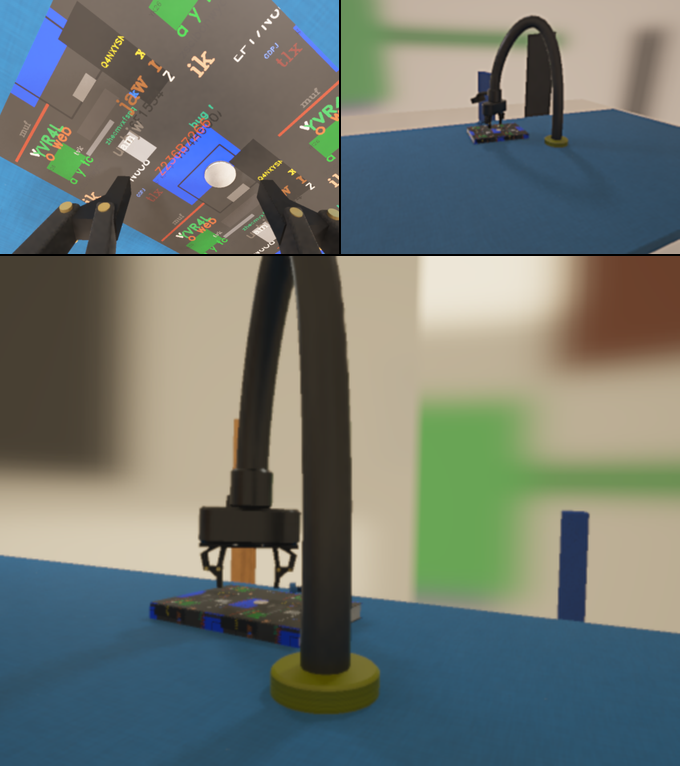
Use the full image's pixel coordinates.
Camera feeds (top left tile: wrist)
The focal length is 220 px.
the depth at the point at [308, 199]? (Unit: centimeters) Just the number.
13.6
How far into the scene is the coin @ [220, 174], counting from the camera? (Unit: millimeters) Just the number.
129
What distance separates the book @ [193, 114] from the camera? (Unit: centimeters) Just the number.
11.6
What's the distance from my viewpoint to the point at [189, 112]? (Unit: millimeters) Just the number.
115
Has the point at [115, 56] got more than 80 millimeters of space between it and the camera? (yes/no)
yes
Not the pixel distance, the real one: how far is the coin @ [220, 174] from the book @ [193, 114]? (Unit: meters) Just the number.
0.041
